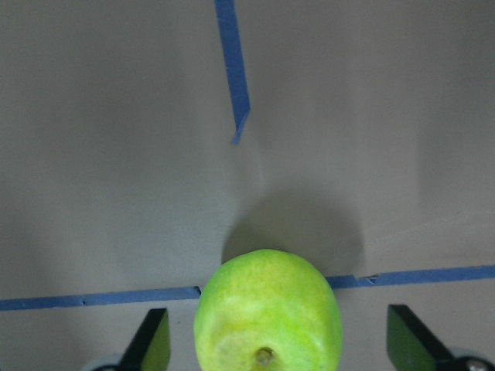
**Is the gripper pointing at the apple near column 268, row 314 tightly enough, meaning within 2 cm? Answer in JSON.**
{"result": true}

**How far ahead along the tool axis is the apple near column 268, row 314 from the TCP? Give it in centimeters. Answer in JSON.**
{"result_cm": 1.7}

